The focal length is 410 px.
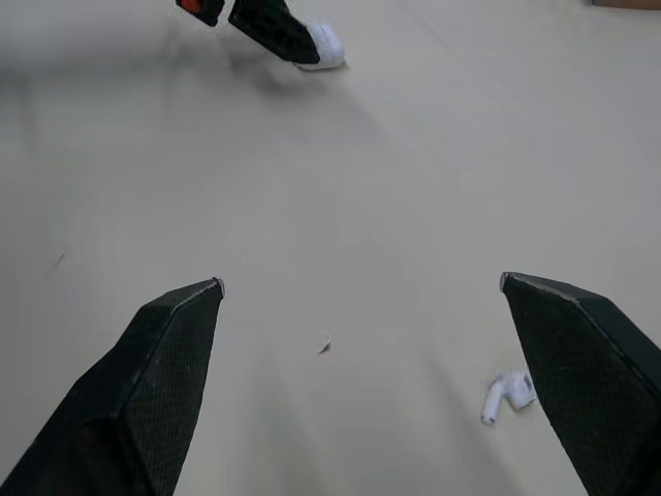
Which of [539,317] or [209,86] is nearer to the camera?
[539,317]

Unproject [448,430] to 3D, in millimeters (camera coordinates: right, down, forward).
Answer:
(52, 80, 178)

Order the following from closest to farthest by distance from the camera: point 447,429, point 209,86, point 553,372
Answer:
point 553,372 < point 447,429 < point 209,86

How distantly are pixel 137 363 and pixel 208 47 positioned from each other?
0.352 meters

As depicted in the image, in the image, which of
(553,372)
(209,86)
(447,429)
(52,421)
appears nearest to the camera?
(52,421)

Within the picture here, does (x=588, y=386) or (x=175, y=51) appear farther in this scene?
(x=175, y=51)

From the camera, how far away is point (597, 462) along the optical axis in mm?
67

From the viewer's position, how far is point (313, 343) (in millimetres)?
194

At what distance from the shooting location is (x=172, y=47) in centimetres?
34.1

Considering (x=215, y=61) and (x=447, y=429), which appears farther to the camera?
(x=215, y=61)

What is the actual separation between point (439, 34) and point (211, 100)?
248 millimetres

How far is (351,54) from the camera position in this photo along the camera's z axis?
1.202ft

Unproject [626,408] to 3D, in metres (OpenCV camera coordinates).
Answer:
(0.045, 0.024, 0.061)

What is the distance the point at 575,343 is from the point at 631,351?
0.037ft

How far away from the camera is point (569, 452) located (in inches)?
2.97

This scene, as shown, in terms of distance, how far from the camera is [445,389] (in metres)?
0.191

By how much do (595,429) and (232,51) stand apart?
1.213 feet

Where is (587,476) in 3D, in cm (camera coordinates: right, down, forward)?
(4.5, 4.0, 7.0)

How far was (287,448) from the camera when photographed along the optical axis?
15.1 centimetres

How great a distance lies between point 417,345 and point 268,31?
24.5cm

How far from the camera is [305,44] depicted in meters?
0.306

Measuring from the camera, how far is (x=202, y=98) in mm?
308

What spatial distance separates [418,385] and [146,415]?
153mm
